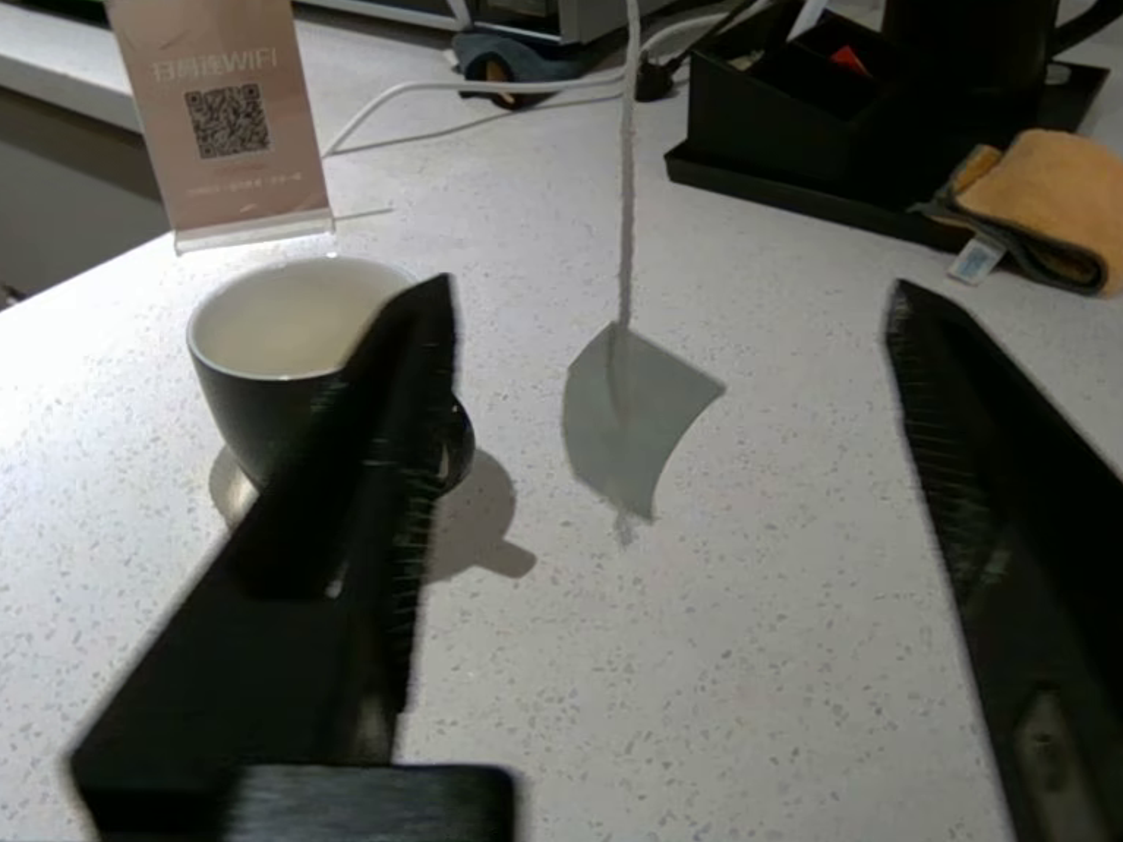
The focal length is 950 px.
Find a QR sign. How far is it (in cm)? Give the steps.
Pixel: (223, 107)
Endpoints: (192, 126), (264, 115)
Size in the image = sqrt((264 - 192)**2 + (126 - 115)**2) = 73 px
Actual size ~ 4.3 cm
Depth = focal length * actual size / size in the image = 950 * 4.3 / 73 = 56.0 cm
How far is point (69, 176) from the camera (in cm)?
102.7
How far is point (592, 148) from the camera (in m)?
0.720
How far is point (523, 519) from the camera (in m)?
0.414
